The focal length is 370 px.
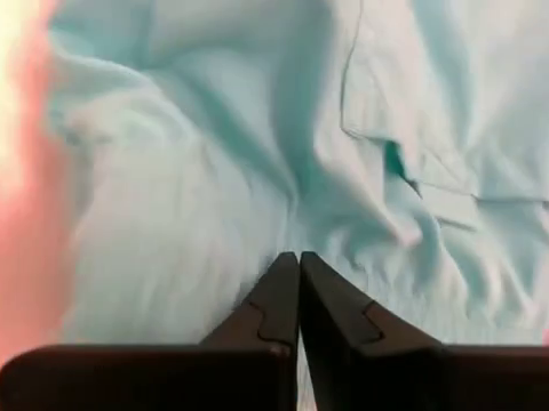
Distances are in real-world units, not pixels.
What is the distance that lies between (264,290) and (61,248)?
2.76 inches

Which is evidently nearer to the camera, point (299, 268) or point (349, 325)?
point (349, 325)

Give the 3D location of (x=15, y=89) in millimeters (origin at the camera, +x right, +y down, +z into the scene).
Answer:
(-75, -34, 104)

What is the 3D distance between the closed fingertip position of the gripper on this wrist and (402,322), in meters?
0.045

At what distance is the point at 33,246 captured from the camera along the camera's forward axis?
0.348 feet

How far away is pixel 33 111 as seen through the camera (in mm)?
105

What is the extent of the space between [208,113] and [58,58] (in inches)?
1.86

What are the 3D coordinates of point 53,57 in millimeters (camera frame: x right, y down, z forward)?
(-65, -44, 106)

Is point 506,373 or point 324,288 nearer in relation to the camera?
point 506,373

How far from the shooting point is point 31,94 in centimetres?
10.5

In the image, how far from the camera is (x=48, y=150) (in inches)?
4.24

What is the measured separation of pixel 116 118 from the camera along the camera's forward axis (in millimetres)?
113

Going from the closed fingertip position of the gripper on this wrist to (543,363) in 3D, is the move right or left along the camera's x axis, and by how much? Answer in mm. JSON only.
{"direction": "right", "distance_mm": 19}

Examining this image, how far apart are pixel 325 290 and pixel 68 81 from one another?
9.6 centimetres

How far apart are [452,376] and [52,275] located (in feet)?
0.364

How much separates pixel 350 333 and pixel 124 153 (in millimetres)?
88

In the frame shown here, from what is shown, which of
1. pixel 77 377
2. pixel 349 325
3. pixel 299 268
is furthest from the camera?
pixel 299 268

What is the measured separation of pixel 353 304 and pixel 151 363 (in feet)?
0.157

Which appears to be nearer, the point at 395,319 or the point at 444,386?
the point at 444,386

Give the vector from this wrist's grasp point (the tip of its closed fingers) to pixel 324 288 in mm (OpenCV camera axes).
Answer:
(4, -1, -28)

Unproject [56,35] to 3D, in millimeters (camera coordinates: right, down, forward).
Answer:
(-65, -50, 107)

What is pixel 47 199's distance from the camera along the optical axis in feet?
0.354

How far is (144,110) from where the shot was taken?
11.9 centimetres

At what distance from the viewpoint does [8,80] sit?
10.3 centimetres

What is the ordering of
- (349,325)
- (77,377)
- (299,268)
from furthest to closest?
(299,268) > (349,325) > (77,377)

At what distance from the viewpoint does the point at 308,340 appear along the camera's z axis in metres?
0.092
